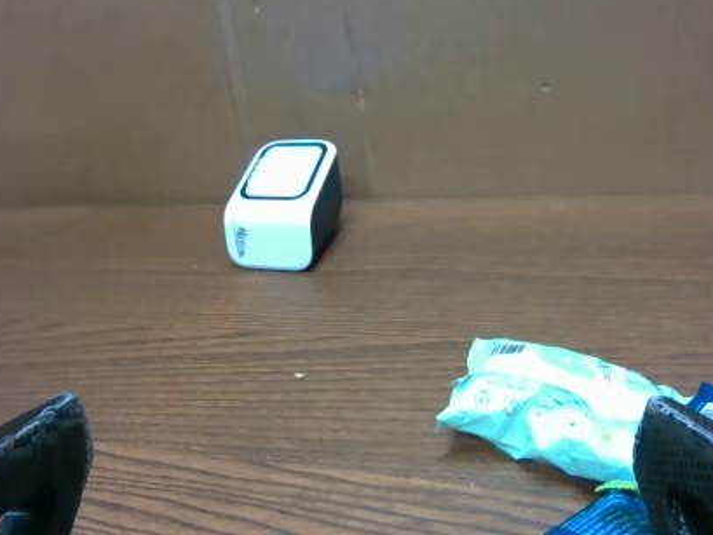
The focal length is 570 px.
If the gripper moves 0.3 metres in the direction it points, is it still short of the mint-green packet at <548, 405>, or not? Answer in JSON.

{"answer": false}

